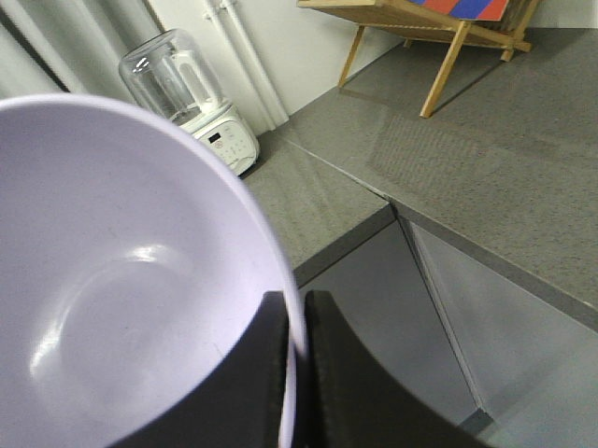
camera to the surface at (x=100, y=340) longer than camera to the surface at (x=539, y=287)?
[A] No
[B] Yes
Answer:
A
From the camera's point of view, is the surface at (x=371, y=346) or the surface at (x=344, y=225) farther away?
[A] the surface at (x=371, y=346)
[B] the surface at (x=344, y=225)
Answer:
A
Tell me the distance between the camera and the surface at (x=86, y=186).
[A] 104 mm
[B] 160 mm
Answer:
B
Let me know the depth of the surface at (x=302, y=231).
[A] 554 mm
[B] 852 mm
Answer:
B
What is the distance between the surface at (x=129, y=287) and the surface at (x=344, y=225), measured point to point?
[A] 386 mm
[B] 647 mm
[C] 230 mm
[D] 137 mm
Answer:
B
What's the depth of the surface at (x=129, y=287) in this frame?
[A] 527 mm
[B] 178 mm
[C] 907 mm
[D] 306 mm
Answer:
B
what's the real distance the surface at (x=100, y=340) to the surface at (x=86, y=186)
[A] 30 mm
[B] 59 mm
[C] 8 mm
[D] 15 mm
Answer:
B
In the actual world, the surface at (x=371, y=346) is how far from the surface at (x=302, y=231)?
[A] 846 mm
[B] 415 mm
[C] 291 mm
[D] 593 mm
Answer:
C
